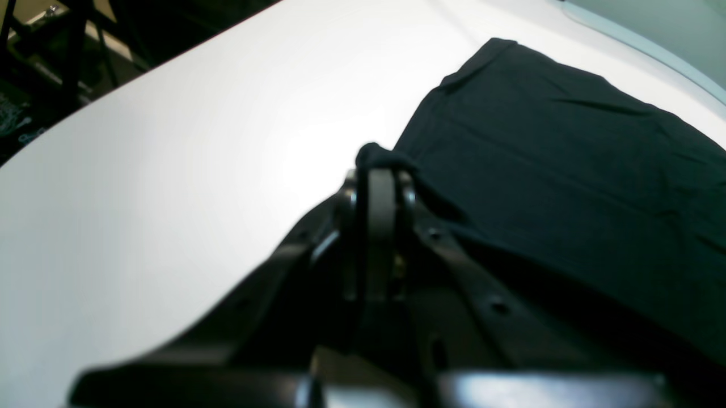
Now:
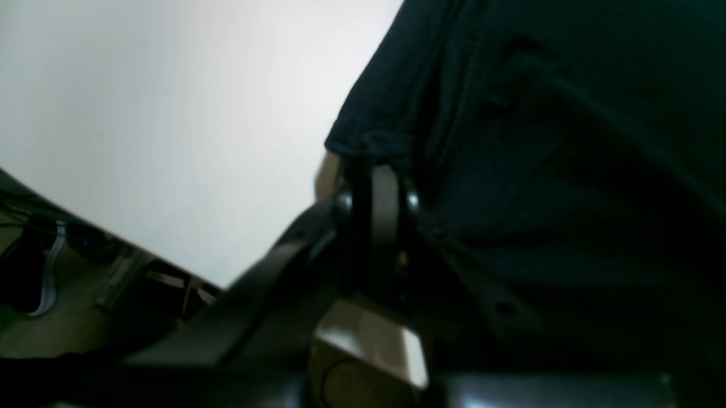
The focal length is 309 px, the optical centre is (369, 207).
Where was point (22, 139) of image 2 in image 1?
out of view
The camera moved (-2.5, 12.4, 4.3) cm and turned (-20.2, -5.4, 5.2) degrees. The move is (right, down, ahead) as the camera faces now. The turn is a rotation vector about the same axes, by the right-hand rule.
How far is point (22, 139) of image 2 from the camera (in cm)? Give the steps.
Same point in image 1: out of view, so can't triangulate
Depth by eye ≈ 13.9 cm
